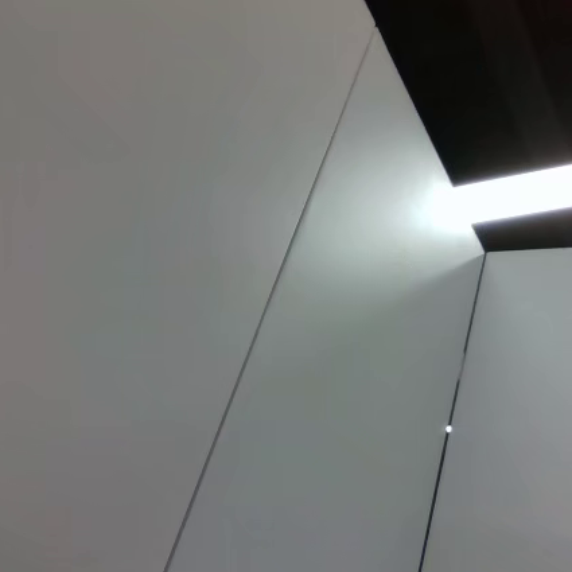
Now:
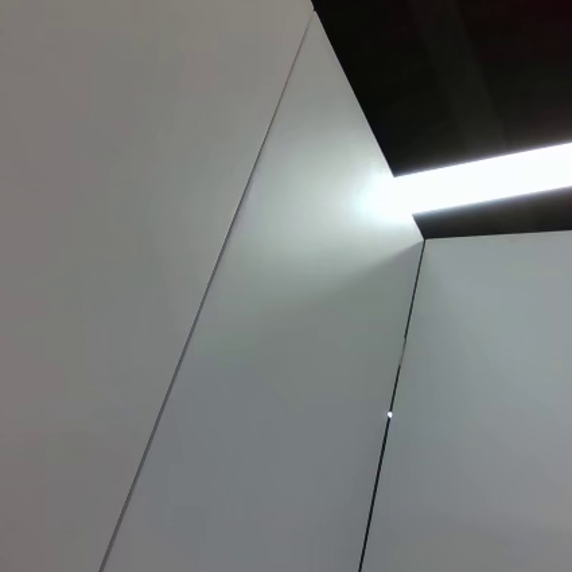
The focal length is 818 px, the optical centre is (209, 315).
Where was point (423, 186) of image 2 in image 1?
[484, 196]
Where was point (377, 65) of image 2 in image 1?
[438, 74]
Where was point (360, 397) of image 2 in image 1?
[419, 408]
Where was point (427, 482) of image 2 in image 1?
[487, 494]
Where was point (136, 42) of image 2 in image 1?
[204, 61]
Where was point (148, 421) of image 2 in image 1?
[212, 426]
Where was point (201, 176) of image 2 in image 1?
[264, 189]
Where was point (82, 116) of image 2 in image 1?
[153, 133]
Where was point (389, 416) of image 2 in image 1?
[448, 430]
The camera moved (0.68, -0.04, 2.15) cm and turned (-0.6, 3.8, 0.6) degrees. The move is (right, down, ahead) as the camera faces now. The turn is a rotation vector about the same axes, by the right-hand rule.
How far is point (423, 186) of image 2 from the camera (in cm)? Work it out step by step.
Match in image 1: (484, 196)
Lens distortion: small
With the camera's turn undone = (484, 196) rotated by (0.6, -3.8, -0.6) degrees = (424, 187)
Shift in x = 424 − 423 = 1 px, too small to triangulate
Estimated depth ≈ 288.7 cm
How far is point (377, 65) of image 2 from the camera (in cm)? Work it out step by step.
Match in image 1: (438, 74)
Lens distortion: small
With the camera's turn undone = (438, 74) rotated by (0.6, -3.8, -0.6) degrees = (379, 67)
Shift in x = 379 − 377 = 2 px, too small to triangulate
Estimated depth ≈ 288.8 cm
